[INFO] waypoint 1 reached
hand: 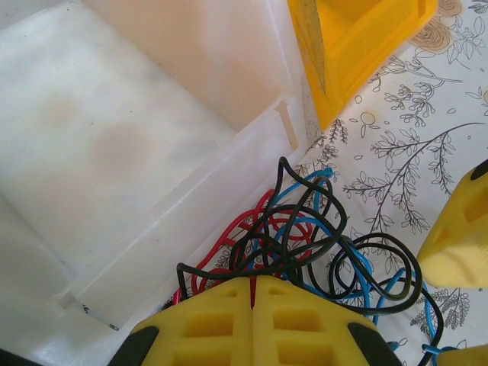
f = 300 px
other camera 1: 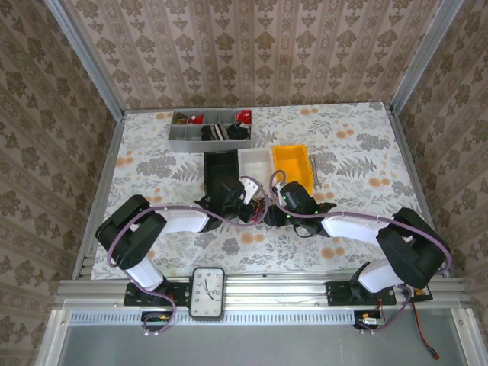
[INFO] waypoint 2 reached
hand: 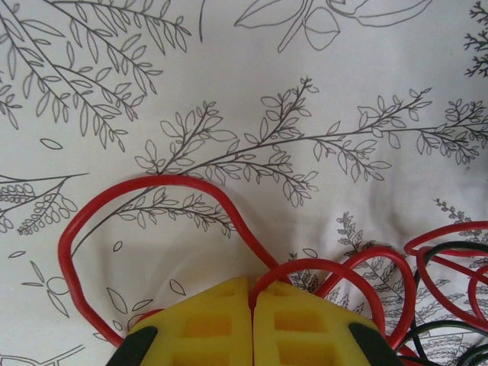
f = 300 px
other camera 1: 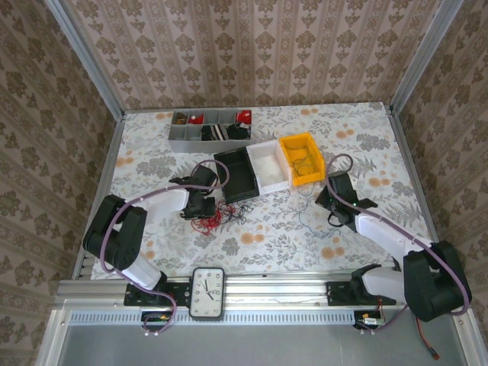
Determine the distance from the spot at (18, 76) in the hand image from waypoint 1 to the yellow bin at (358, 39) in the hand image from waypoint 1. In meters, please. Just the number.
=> 0.171
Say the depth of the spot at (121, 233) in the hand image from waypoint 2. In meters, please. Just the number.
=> 0.087
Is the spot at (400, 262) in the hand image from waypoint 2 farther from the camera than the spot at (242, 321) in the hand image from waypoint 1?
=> Yes
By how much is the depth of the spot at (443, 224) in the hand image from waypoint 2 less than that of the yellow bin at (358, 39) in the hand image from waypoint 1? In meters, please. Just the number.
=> 0.045
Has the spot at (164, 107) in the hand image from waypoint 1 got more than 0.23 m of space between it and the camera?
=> No
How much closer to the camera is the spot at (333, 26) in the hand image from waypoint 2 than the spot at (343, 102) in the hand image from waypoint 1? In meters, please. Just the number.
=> 0.057
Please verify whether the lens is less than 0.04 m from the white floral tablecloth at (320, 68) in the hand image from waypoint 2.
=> No
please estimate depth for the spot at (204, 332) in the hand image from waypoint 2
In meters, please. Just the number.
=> 0.074
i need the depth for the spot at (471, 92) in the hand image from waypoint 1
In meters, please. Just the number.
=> 0.193
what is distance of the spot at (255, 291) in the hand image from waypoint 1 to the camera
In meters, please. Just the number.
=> 0.080
